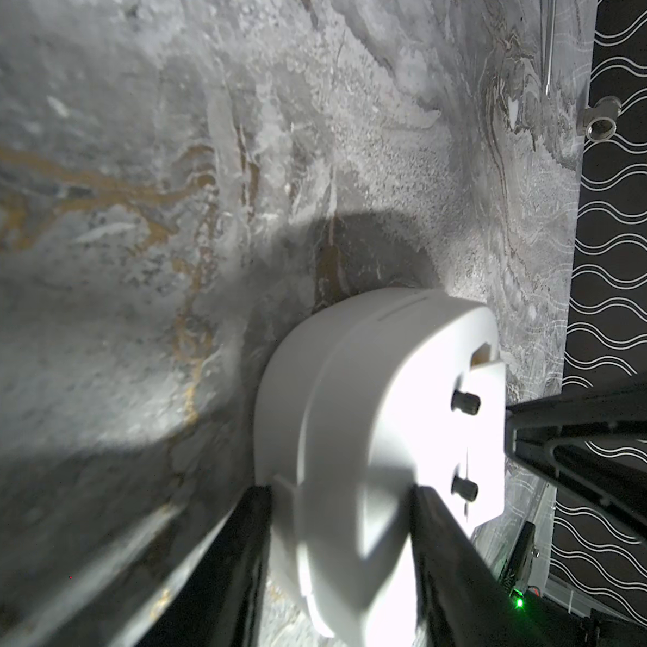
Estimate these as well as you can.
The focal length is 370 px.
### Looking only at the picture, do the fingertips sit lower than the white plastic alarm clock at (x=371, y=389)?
Yes.

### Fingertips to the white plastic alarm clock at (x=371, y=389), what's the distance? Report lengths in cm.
Approx. 3.6 cm.

